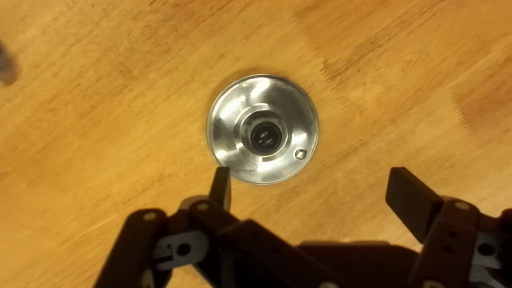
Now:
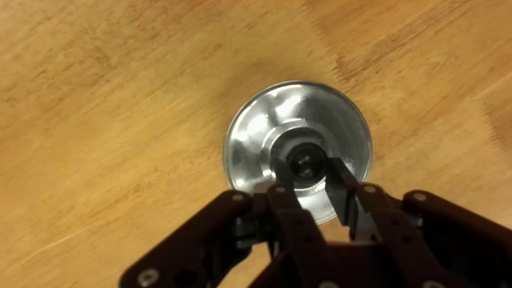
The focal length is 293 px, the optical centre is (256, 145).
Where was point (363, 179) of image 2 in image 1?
moved
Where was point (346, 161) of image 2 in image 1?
moved
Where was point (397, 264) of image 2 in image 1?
on the gripper
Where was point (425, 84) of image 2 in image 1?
[400, 79]
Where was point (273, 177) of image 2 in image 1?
moved
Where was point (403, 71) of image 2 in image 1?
[381, 68]
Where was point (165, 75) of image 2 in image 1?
[178, 82]
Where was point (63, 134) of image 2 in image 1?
[97, 136]
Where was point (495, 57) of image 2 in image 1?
[461, 52]
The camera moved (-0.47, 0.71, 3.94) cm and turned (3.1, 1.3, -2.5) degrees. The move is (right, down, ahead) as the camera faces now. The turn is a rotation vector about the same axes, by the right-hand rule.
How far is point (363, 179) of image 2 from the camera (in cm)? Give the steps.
In image 1: it moved, so can't triangulate
Depth ≈ 18.8 cm
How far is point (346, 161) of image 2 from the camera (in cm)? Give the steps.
In image 1: it moved, so can't triangulate
Depth ≈ 18.4 cm
